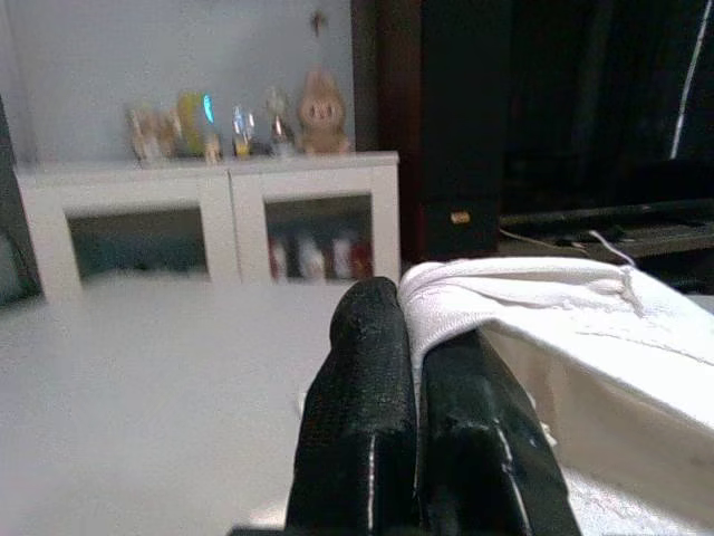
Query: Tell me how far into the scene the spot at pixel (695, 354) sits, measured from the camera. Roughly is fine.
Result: 0.10 m
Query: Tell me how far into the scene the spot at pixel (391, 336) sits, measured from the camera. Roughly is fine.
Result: 0.07 m
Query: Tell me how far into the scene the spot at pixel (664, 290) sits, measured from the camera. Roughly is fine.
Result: 0.11 m
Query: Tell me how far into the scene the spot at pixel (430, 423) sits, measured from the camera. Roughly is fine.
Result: 0.06 m
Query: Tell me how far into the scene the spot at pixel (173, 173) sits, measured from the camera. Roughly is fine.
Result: 0.87 m
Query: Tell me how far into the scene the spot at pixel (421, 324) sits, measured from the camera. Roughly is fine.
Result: 0.07 m
